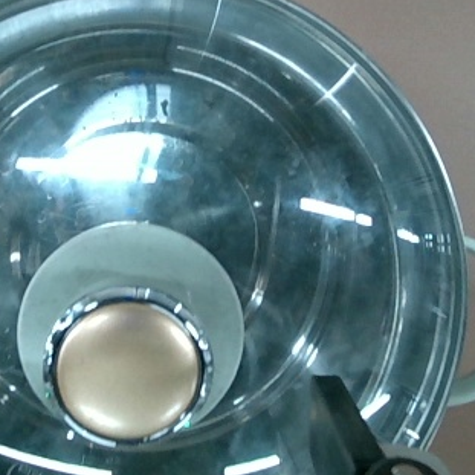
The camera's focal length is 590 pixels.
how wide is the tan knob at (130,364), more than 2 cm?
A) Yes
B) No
A
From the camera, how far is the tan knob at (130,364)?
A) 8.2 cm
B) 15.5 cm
B
